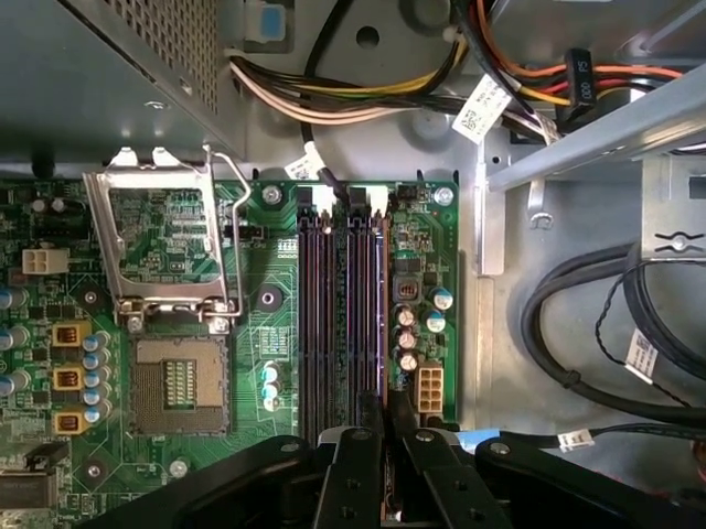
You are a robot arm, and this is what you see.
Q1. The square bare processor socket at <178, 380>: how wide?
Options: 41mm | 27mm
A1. 41mm

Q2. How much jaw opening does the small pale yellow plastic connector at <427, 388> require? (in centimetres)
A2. 1.1cm

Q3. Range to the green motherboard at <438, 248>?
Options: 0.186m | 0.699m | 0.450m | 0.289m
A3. 0.186m

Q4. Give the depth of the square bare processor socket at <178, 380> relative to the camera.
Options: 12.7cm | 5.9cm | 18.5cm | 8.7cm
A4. 18.5cm

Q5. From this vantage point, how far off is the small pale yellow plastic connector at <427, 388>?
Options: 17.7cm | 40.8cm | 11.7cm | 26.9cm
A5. 17.7cm

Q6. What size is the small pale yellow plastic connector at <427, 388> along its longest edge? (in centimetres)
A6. 2.0cm

